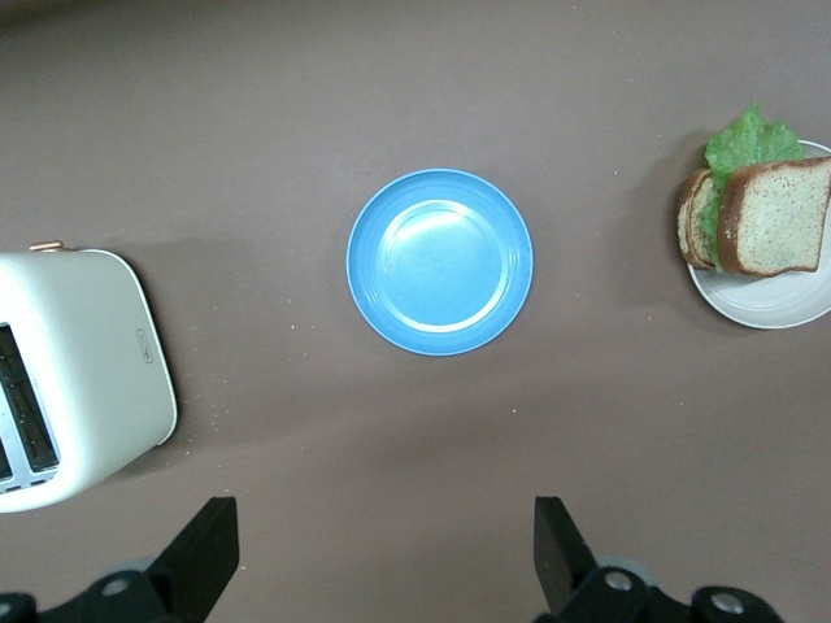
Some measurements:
If the arm on the image's left takes whichever of the two is further left, which does it take, the sandwich or the toaster? Answer: The toaster
Hit the toaster sideways toward the farthest side edge of the frame. Which way is that, left or right? Answer: Right
Suppose a robot must pull the sandwich, not push it, so it lines up with the image centre. Which side of the sandwich should the gripper hold, right or left? Answer: Left
When handing tools across in bottom-to-top image order, which of the toaster or the sandwich passes over first? Answer: The toaster
